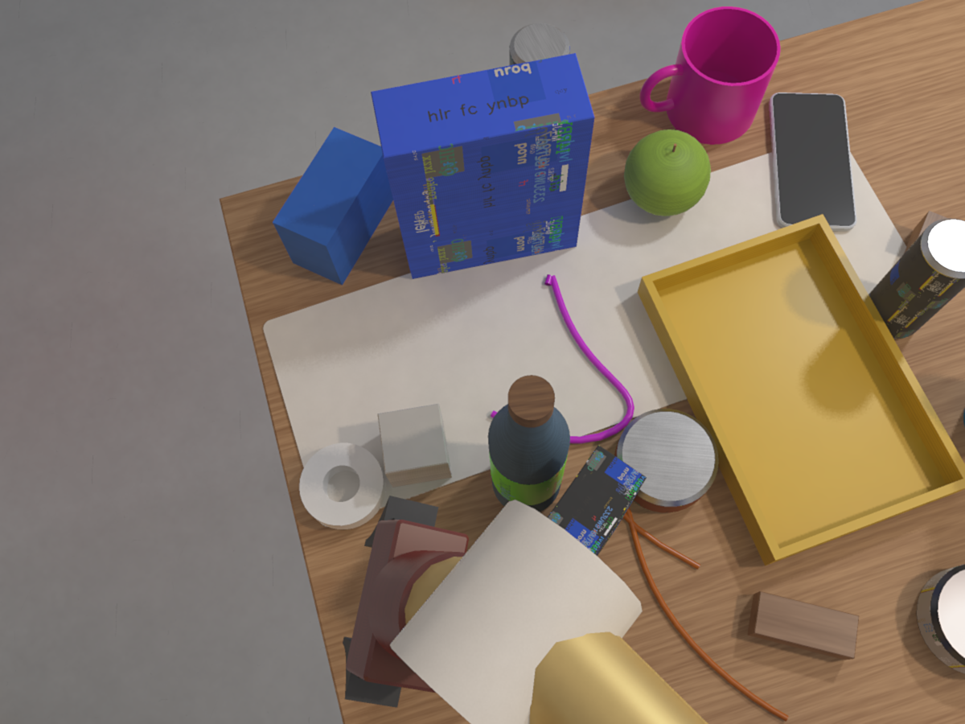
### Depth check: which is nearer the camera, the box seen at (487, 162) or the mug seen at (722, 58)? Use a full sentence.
Looking at the box seen at (487, 162) and the mug seen at (722, 58), what sits nearer the lens is the box.

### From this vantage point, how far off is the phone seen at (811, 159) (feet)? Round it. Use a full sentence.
Seen from the camera, the phone seen at (811, 159) lies at a depth of 3 feet.

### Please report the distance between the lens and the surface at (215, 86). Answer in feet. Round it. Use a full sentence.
The photo places the surface at (215, 86) at a depth of 7 feet.

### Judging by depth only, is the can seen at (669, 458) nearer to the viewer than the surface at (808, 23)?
yes

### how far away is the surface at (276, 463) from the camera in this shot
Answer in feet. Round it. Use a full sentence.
The photo places the surface at (276, 463) at a depth of 6 feet.

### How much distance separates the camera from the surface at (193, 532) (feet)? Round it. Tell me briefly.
The camera depth at the surface at (193, 532) is 5 feet.

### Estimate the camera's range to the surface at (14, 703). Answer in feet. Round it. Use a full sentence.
Measured from the camera, the surface at (14, 703) is 5 feet away.

